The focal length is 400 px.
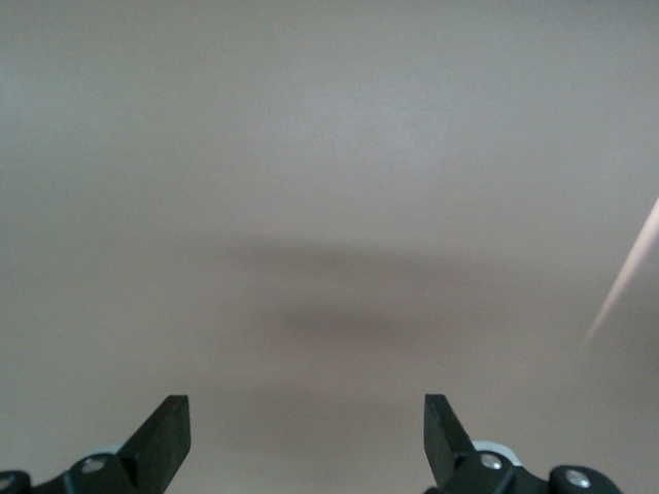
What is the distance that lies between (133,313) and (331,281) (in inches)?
10.76

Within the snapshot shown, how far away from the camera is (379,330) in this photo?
0.51 metres

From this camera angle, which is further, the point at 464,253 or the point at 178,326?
the point at 178,326

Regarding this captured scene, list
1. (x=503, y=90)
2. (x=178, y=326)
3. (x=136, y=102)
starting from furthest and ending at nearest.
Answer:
1. (x=178, y=326)
2. (x=136, y=102)
3. (x=503, y=90)

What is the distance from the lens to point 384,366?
0.52 metres

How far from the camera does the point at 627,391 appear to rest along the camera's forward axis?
504mm

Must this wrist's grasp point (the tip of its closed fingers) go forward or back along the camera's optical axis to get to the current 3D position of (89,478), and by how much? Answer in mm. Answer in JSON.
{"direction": "back", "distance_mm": 65}

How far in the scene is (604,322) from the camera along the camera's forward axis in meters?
0.49

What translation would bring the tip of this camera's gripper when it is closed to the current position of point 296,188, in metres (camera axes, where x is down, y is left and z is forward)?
(-0.139, 0.035, 0.326)

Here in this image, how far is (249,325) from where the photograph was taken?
0.53 m

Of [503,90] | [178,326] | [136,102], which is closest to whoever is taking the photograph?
[503,90]

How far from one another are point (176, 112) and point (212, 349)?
30.8cm

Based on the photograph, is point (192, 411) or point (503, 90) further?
point (192, 411)

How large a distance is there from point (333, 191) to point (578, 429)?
444mm

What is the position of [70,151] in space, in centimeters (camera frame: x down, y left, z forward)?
(-12.7, 33.4, 50.3)

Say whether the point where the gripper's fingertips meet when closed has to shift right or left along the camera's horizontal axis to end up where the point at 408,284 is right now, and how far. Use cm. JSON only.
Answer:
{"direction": "right", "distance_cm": 10.5}

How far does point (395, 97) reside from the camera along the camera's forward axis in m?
0.46

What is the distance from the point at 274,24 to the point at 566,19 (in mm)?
325

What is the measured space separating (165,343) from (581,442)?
0.57 metres

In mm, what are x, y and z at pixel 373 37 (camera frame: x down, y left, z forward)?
(-244, -46, 452)

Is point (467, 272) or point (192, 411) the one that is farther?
point (192, 411)

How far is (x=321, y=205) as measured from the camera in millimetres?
491

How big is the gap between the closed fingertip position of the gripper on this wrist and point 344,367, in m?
0.38

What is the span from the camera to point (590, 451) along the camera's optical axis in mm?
521

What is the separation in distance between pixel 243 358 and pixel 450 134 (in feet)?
1.27

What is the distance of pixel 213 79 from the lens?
1.555ft

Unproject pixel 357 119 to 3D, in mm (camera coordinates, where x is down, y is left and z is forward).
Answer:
(-155, -30, 470)
